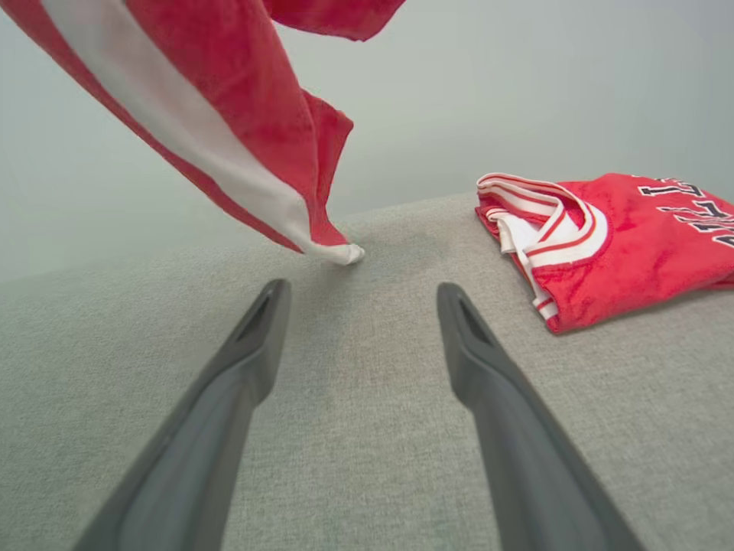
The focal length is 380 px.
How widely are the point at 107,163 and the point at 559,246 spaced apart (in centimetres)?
76.6

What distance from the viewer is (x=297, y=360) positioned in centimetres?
24.6

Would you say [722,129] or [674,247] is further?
[722,129]

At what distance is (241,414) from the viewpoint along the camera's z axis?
7.2 cm

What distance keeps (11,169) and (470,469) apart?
92.2cm

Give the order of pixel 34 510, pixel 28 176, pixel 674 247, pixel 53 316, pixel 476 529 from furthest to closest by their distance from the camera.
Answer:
pixel 28 176
pixel 53 316
pixel 674 247
pixel 34 510
pixel 476 529

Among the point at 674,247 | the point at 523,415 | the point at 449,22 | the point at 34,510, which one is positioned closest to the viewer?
the point at 523,415

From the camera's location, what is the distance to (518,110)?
0.644m

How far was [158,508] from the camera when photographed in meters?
0.052

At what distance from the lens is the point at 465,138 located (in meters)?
0.671

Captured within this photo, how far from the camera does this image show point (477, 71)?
60.9 centimetres

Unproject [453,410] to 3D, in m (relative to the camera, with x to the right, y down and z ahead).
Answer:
(0.046, 0.072, 0.202)

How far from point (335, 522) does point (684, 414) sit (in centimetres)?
17.8

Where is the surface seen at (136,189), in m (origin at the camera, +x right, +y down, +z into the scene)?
(-0.440, -0.165, 0.708)

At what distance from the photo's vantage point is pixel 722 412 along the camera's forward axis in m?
0.179

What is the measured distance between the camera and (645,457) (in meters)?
0.170

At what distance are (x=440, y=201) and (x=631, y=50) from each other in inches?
18.49

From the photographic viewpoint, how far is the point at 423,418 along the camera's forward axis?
0.660 feet

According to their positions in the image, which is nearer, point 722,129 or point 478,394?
point 478,394

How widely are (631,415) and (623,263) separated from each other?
0.103m

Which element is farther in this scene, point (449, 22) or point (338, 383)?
point (449, 22)

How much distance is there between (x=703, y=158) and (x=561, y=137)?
288 millimetres

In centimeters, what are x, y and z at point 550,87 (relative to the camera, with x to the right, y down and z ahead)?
(31.0, -31.7, 62.3)
